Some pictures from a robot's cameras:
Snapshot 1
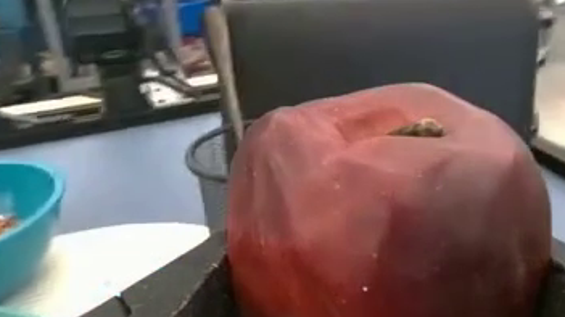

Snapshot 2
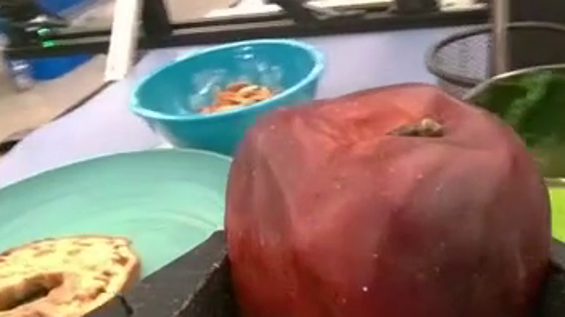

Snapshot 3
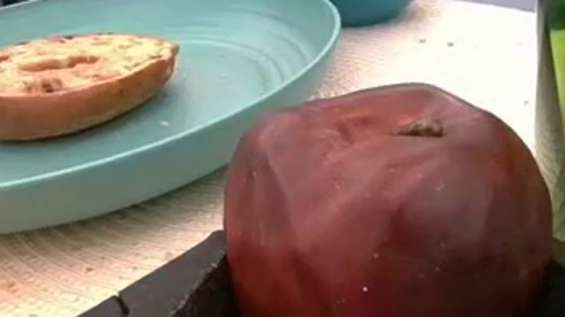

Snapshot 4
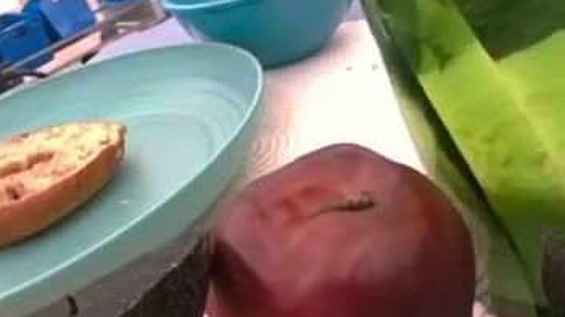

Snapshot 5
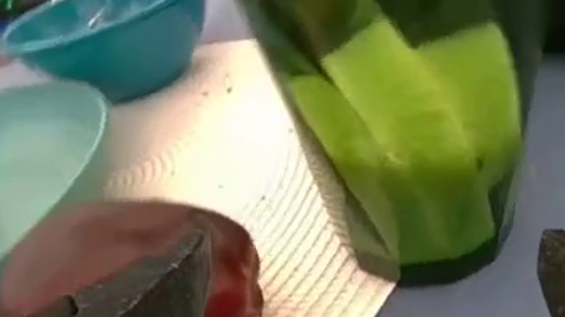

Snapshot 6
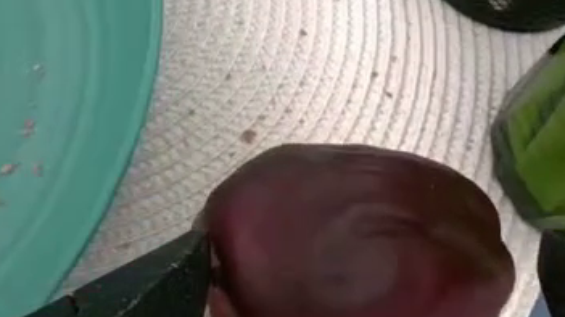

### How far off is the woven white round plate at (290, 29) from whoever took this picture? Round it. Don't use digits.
Eighteen centimetres.

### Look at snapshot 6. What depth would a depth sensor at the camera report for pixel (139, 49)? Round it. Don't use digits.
Fourteen centimetres.

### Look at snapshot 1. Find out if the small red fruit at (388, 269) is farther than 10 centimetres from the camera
No.

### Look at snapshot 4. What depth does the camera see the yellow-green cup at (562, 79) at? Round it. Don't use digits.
Ten centimetres.

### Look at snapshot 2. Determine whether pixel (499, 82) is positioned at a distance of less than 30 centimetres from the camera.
Yes.

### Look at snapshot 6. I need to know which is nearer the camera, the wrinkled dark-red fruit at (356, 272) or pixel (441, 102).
The wrinkled dark-red fruit at (356, 272).

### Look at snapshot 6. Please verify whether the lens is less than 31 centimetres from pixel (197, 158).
Yes.

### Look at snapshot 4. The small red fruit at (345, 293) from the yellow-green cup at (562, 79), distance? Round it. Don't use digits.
Six centimetres.

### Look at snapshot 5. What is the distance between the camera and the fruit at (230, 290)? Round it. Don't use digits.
Fifteen centimetres.

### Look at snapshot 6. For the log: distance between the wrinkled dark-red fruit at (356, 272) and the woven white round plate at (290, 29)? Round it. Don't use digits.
Eleven centimetres.

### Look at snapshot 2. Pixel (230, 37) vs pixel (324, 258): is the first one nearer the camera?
No.

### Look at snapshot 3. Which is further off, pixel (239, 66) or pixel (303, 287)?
Pixel (239, 66).

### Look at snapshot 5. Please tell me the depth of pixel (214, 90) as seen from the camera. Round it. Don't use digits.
Thirty-six centimetres.

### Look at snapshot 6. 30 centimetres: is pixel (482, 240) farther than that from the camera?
No.

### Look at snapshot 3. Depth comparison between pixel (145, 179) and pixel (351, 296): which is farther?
Pixel (145, 179).

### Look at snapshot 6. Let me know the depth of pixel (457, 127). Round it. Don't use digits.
Eighteen centimetres.

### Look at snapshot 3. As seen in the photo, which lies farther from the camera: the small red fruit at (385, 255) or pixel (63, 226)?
Pixel (63, 226).

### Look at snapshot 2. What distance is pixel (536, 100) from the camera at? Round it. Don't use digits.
Twenty-two centimetres.

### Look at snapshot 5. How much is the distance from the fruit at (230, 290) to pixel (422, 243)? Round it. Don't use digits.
Six centimetres.

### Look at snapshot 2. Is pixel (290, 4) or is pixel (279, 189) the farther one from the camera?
Pixel (290, 4).

